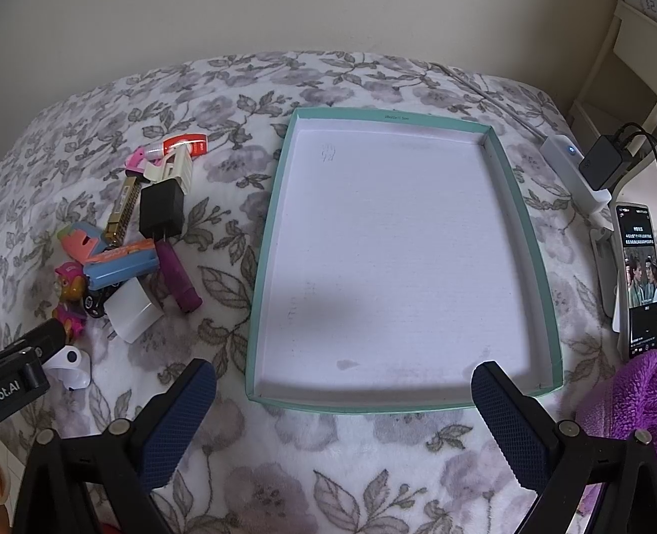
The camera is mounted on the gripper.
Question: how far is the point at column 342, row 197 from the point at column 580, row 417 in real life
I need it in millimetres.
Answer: about 297 millimetres

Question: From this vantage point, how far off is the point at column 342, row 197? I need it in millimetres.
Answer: about 286 millimetres

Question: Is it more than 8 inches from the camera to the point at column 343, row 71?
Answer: yes

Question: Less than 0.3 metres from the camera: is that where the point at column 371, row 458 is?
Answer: yes

